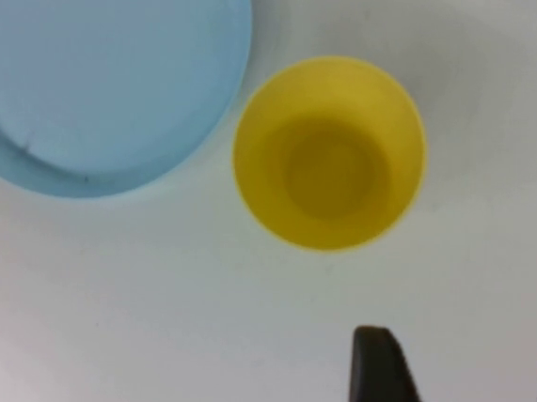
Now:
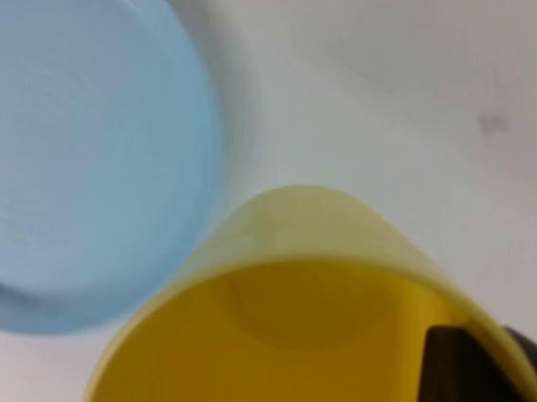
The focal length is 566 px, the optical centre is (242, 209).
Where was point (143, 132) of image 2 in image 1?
[188, 30]
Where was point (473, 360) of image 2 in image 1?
on the gripper
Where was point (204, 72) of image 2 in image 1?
out of view
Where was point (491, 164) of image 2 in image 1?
[511, 16]
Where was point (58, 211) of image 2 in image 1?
[119, 111]
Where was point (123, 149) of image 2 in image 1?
[172, 48]
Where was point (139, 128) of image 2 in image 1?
[184, 26]
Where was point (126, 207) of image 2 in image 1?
[177, 99]
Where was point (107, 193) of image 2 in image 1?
[160, 89]
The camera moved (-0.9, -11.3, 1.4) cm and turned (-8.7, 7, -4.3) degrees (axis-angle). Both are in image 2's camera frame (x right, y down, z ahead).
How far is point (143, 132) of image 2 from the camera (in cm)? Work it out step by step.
In image 1: (188, 30)
Lens distortion: small
Without the rotation = (188, 30) rotated by (8.7, -7, 4.3) degrees = (129, -81)
Shift in y = -81 - 132 = -213 px
Pixels from centre = -81 - 209 = -290 px
Depth = (focal length · move down - pixels from centre · move ahead) / shift = (566 · (-11.3) - (-290) · 1.4) / (-213) = (-6395.8 - (-406)) / (-213) = -5989.8 / (-213) = 28.1 cm
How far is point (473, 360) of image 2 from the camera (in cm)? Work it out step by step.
In image 1: it moves with the camera, so can't triangulate
Depth ≈ 9.6 cm
